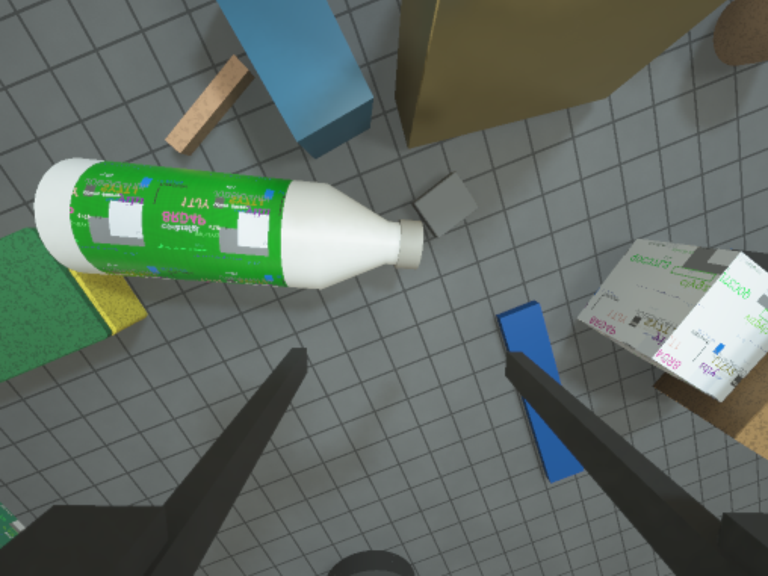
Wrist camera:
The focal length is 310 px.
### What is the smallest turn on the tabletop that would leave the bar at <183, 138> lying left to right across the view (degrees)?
About 45°.

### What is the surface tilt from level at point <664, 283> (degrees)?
About 90°.

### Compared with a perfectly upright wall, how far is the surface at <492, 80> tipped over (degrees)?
About 14°.

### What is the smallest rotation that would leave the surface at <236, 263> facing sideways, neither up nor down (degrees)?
About 62°.

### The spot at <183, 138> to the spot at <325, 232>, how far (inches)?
About 4.4 inches.

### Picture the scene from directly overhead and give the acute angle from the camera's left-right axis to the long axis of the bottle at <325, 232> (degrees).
About 5°.

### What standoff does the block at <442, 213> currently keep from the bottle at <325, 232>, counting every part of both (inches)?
About 0.4 inches.

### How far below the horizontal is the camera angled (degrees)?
About 74°.

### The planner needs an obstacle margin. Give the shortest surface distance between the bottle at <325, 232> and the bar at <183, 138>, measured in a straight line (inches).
About 0.5 inches.

